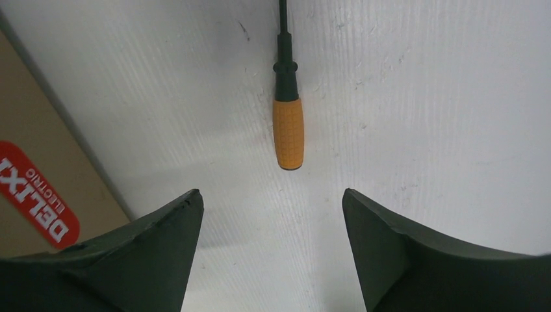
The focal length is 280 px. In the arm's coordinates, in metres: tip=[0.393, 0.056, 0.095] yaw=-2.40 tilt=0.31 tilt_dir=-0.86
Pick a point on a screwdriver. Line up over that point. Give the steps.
Screwdriver: pixel (288, 103)
Spot straight below the gripper: (272, 136)
Error right in the picture ≈ 0.010 m
Error up in the picture ≈ 0.026 m
Picture right, in the arm's axes = (cos(yaw), sin(yaw)) = (cos(-2.40), sin(-2.40)) = (-0.737, -0.675)
Picture up, in the arm's axes = (-sin(yaw), cos(yaw)) = (0.675, -0.737)
Move = error right · picture right + error up · picture up = 0.010 · (-0.737, -0.675) + 0.026 · (0.675, -0.737) = (0.010, -0.026) m
Goal = tip + move = (0.393, 0.056) + (0.010, -0.026) = (0.403, 0.030) m
Length of the move = √(0.010² + (-0.026)²) = 0.028 m
Lined up before the move (within 0.02 m)? 0.028 ≥ 0.02, so no
